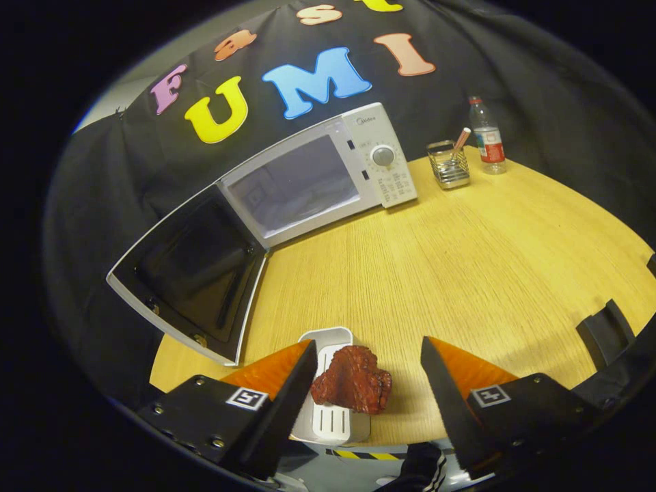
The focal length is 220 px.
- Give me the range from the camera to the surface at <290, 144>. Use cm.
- 38cm.
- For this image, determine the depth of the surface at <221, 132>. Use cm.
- 74cm.
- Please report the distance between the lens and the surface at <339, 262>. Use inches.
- 16in.
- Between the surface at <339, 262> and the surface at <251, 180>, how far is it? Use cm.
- 27cm.
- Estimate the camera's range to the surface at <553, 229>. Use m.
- 0.21m.
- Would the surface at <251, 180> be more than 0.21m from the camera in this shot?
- Yes.
